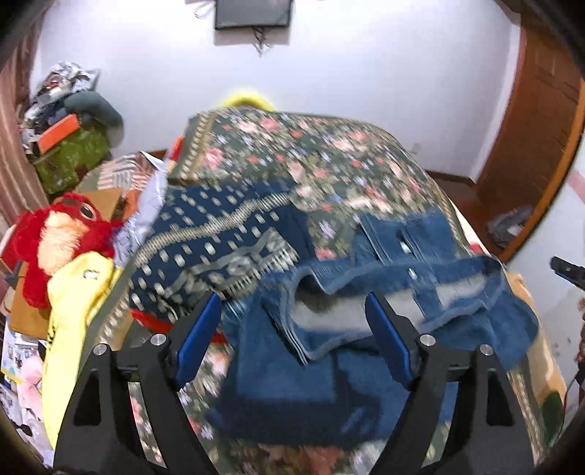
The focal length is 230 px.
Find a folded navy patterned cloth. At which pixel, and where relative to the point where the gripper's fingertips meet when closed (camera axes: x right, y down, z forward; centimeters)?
[227,249], offset (-6.7, -2.1, 9.3)

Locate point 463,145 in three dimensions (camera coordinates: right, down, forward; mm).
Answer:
(1511, -804, 1447)

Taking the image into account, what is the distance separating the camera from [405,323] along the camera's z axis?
0.261 feet

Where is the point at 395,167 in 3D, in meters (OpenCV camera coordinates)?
(0.248, -0.165, 0.489)

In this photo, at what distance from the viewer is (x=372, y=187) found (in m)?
0.45

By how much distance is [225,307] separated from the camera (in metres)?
0.20

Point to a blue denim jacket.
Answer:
[329,384]

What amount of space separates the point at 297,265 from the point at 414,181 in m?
0.46

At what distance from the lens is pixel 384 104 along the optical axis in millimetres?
1214

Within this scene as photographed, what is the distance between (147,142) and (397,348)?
163.5 cm

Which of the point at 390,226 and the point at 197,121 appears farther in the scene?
the point at 197,121

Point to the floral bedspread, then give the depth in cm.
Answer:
(321, 153), 53.6 cm

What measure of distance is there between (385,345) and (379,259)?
8.41 inches

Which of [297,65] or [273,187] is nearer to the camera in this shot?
[273,187]

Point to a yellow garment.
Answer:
(77, 321)

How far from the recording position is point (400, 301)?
9.55 inches

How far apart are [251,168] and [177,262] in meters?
0.31

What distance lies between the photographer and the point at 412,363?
0.06 metres

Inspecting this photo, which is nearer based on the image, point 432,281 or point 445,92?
point 432,281

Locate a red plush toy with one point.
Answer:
(62,237)

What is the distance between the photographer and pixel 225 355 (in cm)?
25.1

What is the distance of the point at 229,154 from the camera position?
1.459 feet
